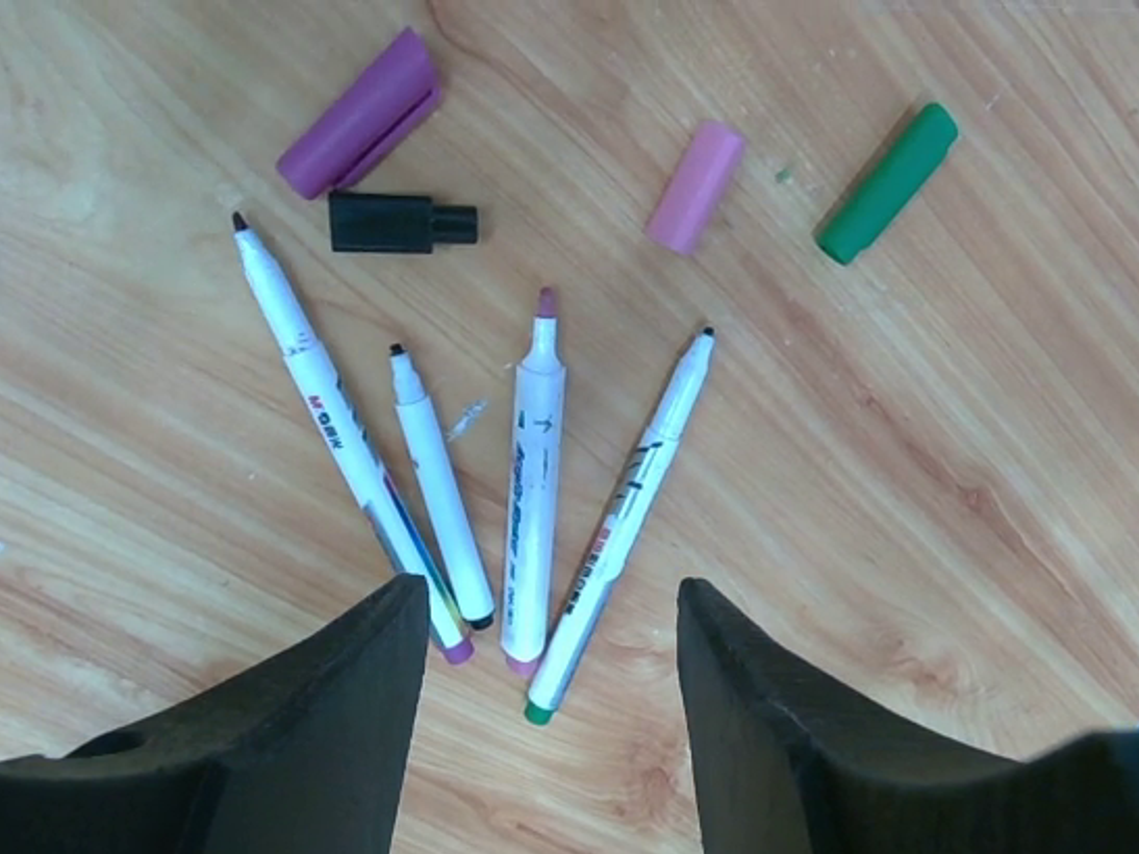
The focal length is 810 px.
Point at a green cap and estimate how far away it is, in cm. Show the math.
Pixel: (890, 186)
Edges: (871, 168), (909, 201)
Apparent size = √((909 - 871)² + (201 - 168)²) = 50 px
True size ≈ 1.3 cm
Depth = focal length × true size / apparent size = 810 × 1.3 / 50 = 21.1 cm
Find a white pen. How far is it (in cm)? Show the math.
Pixel: (648, 463)
Edges: (532, 722), (710, 327)
Apparent size = √((710 - 532)² + (722 - 327)²) = 433 px
True size ≈ 13.0 cm
Depth = focal length × true size / apparent size = 810 × 13.0 / 433 = 24.3 cm
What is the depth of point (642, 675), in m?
0.26
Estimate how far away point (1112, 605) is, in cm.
29.1
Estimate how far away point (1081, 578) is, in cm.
28.2
